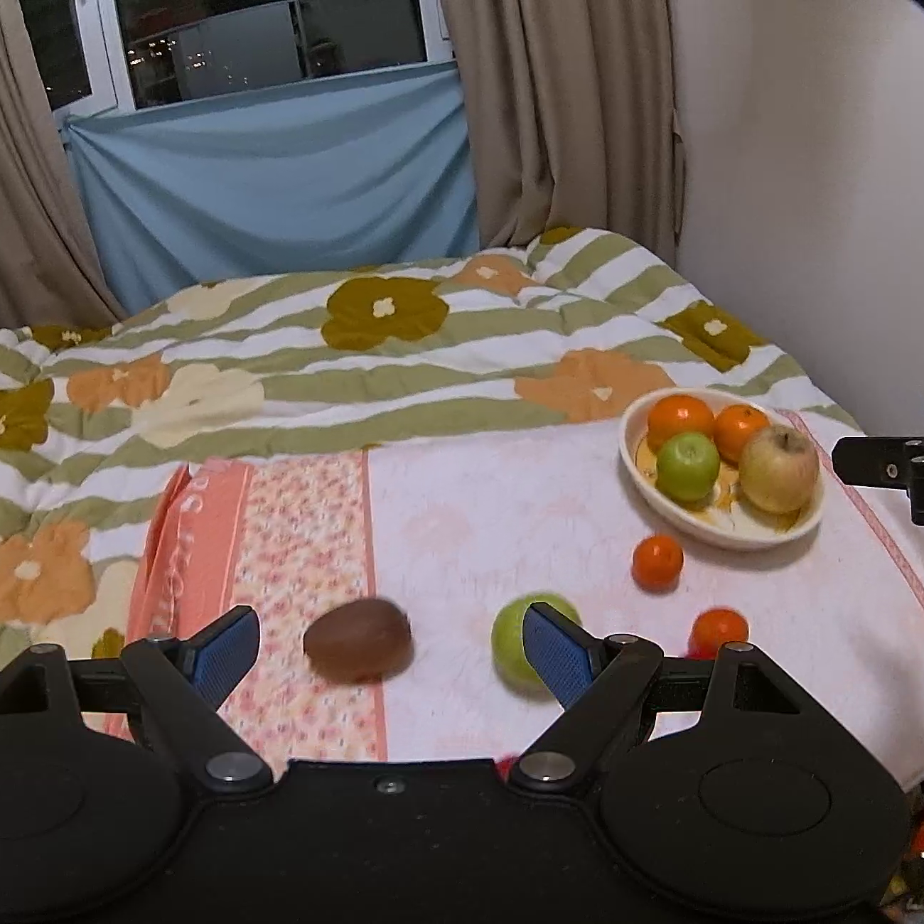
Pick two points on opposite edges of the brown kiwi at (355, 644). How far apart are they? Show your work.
Actual size ≈ 6.6 cm
Edges: (306, 657), (411, 630)
Size in pixels = sqrt((411 - 306)^2 + (657 - 630)^2) = 108 px
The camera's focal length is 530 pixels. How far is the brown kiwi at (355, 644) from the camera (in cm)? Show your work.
Depth = focal length * actual size / size in pixels = 530 * 6.6 / 108 = 32.4 cm
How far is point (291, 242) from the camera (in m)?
1.433
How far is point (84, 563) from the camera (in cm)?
69.1
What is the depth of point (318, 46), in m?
1.082
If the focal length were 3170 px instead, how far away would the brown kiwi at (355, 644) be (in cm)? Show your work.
Depth = focal length * actual size / size in pixels = 3170 * 6.6 / 108 = 193.7 cm
